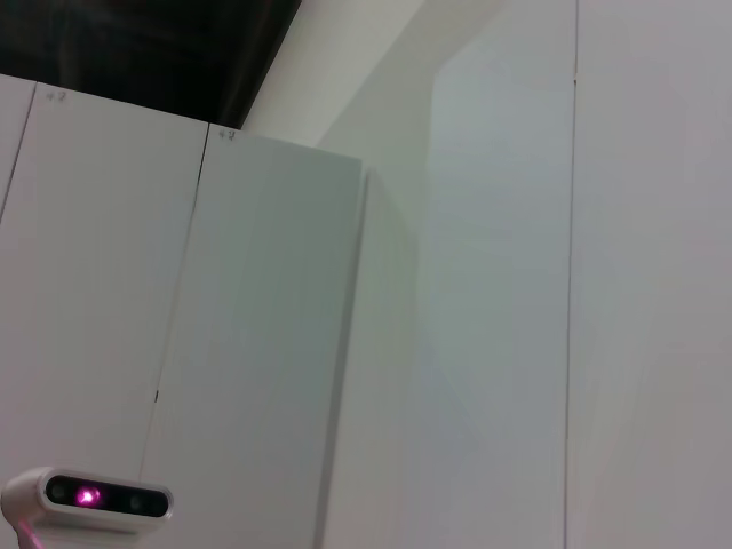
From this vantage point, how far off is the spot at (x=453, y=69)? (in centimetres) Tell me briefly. In camera coordinates, the spot at (x=453, y=69) has a depth of 116 centimetres.
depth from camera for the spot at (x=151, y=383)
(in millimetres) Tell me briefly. The distance between the lens and the spot at (x=151, y=383) is 1460 millimetres.
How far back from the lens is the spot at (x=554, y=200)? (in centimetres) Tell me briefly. Looking through the camera, the spot at (x=554, y=200) is about 83 centimetres away.
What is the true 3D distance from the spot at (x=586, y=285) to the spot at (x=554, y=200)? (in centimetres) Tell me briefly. As the crow flies, the spot at (x=586, y=285) to the spot at (x=554, y=200) is 13 centimetres.
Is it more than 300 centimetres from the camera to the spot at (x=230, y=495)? No.
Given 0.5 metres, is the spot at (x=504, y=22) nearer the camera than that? No.
